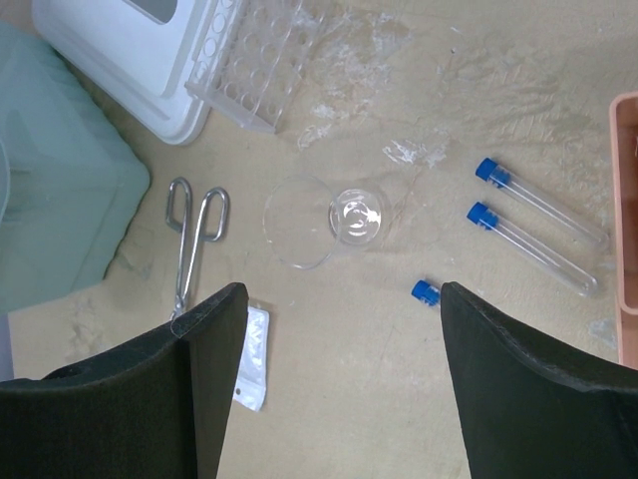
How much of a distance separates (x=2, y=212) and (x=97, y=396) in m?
0.327

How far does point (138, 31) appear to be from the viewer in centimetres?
41.2

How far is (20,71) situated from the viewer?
421 millimetres

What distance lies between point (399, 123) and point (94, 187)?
26.7cm

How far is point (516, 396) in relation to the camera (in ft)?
0.263

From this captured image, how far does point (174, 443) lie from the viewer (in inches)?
3.50

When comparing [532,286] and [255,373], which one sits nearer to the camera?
[532,286]

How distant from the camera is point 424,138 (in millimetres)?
288

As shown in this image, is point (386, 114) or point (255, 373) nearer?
point (386, 114)

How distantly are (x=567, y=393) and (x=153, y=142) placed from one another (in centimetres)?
44.4

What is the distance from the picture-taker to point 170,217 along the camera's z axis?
0.434 meters

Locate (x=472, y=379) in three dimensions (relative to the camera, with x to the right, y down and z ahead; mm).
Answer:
(40, 37, 110)

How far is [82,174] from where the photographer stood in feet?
1.216

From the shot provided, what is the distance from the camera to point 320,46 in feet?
1.066

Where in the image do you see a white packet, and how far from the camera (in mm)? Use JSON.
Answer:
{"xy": [256, 359], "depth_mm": 385}

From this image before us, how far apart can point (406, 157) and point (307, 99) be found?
95mm

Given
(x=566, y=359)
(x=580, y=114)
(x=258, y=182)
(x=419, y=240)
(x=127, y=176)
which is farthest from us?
(x=127, y=176)

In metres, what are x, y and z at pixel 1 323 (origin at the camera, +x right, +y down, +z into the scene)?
(-0.496, 0.132, 0.703)
